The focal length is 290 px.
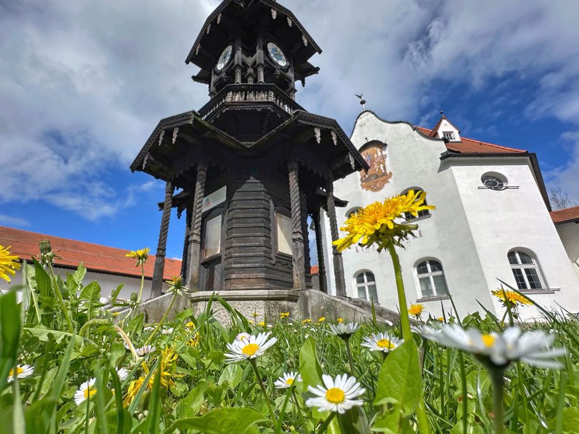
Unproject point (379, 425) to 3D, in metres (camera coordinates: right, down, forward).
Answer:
(0.17, 0.41, 0.59)

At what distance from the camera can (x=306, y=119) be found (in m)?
6.85

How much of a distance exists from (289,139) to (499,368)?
24.5 feet

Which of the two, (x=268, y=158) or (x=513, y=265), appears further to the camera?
(x=513, y=265)

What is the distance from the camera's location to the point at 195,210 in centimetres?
657

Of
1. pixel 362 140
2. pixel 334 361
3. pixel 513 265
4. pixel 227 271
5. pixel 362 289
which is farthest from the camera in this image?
pixel 362 140

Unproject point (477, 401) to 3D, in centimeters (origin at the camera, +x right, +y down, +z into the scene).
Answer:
(48, 48, 79)

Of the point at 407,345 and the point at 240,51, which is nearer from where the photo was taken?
the point at 407,345

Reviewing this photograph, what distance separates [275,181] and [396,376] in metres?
7.70

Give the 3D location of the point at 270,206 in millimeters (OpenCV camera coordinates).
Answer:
(-526, -283, 7658)

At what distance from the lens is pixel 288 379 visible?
86 cm

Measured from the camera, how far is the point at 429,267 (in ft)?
43.1

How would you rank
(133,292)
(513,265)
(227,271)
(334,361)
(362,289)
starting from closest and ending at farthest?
(334,361), (133,292), (227,271), (513,265), (362,289)

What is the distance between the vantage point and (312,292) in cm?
591

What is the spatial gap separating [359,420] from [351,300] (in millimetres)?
6372

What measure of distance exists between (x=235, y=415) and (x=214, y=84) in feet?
36.5

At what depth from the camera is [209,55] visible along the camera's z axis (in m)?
10.8

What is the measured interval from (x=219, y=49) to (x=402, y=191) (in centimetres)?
1011

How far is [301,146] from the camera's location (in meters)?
7.59

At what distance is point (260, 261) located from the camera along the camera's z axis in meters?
7.00

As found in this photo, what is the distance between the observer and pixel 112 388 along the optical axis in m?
0.92

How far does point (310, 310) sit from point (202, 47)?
10.0m

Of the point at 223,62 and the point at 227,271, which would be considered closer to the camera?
the point at 227,271
